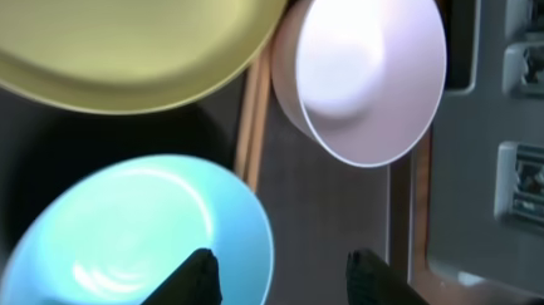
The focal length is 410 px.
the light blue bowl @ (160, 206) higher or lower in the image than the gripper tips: Higher.
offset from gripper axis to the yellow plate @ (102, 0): 8.5 centimetres to the left, 4.0 centimetres up.
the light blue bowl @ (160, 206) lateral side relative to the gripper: Left.
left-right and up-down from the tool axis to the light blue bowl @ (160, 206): 6.4 centimetres to the left, 6.5 centimetres down.
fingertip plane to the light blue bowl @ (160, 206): 10.9 centimetres.
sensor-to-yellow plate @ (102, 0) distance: 19.6 centimetres.
